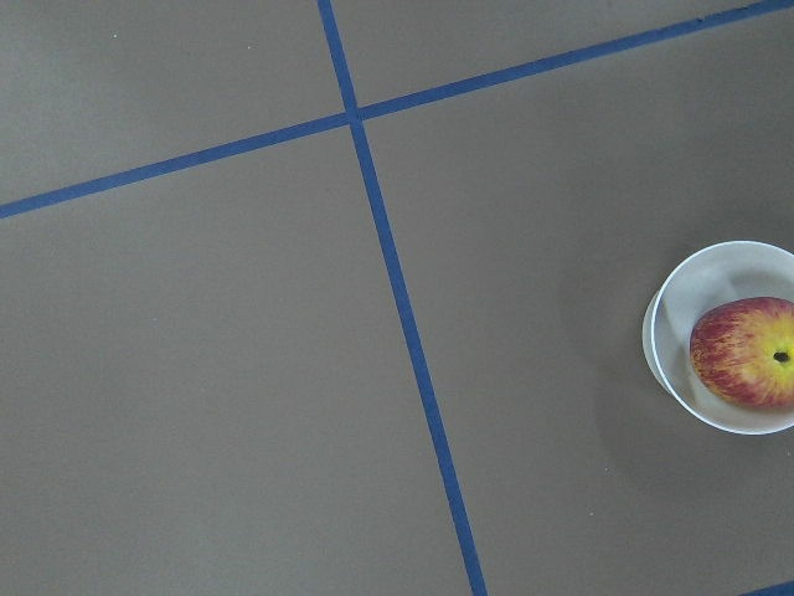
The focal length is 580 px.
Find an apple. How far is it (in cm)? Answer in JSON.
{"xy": [742, 340], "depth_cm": 33.9}
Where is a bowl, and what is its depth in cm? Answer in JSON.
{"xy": [737, 270], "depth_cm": 39.2}
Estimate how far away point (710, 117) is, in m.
0.417
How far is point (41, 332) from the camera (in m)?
0.418
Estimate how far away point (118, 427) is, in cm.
40.9
